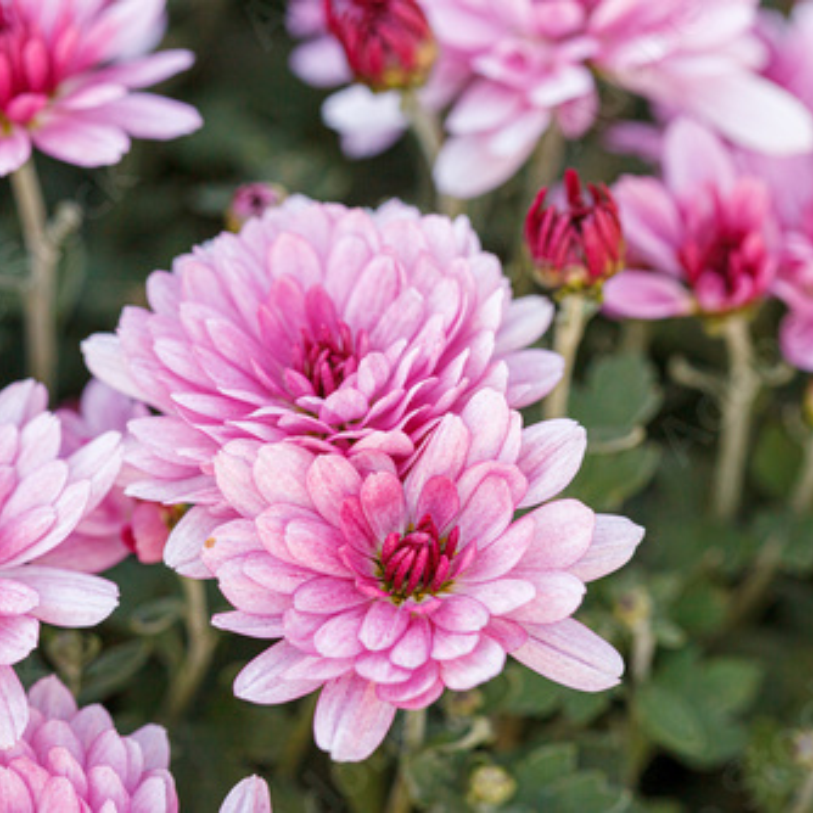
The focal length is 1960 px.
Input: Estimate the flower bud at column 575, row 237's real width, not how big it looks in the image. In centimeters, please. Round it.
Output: roughly 1 centimeter
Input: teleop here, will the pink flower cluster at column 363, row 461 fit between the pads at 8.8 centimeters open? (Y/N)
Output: Y
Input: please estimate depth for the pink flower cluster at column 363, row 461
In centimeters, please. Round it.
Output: Its depth is about 20 centimeters.
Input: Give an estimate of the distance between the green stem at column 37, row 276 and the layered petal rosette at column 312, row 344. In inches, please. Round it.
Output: Somewhere around 3 inches.
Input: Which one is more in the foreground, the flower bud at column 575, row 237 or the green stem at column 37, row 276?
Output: The flower bud is the nearer one.
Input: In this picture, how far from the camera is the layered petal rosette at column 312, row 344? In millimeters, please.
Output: Estimated at 214 millimeters.
